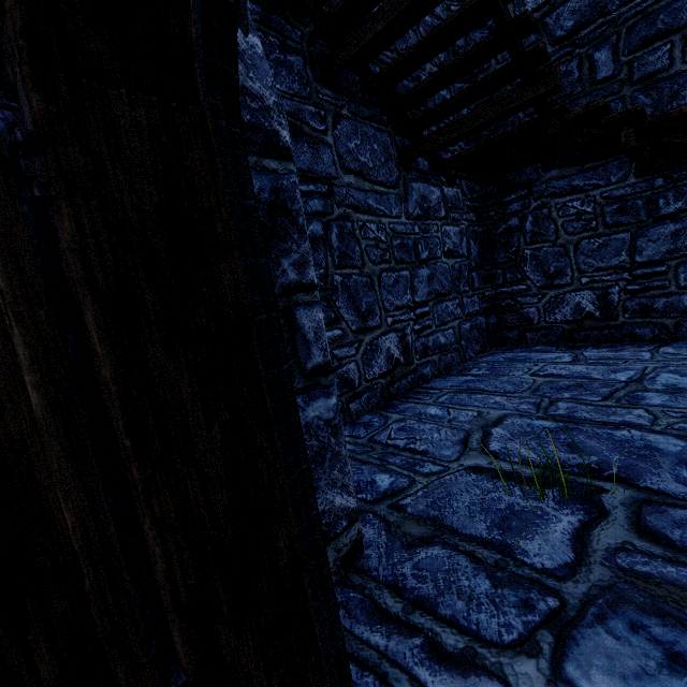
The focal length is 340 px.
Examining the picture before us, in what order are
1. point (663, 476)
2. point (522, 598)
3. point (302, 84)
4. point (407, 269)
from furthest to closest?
point (407, 269) > point (302, 84) > point (663, 476) > point (522, 598)

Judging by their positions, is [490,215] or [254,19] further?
[490,215]

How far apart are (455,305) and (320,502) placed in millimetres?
4912

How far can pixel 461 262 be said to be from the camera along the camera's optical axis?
6.16 metres

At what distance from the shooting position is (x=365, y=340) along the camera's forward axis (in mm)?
4426

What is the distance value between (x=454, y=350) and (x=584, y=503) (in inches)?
154

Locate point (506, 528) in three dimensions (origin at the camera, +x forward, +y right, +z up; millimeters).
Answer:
(2057, 974, -1109)

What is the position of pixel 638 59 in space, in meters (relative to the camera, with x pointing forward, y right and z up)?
(4.83, 4.14, 3.99)

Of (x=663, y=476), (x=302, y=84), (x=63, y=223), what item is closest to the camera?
(x=63, y=223)

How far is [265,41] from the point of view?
352 cm

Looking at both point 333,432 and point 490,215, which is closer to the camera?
point 333,432

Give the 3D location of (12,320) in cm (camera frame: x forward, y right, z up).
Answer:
(55, -53, 4)

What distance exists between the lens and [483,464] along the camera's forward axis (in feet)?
9.16

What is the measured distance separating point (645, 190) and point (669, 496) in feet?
16.4

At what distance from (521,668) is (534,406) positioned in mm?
2856

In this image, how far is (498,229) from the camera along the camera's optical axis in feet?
21.6

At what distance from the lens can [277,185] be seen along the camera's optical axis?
66.1 inches

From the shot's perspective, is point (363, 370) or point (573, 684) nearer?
point (573, 684)

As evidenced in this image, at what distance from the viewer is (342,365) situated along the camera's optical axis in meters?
4.14

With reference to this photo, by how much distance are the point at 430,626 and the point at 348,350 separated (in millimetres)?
2936

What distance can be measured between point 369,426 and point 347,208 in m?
2.66

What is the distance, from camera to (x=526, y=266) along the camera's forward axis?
6.42m

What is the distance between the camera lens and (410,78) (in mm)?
5238
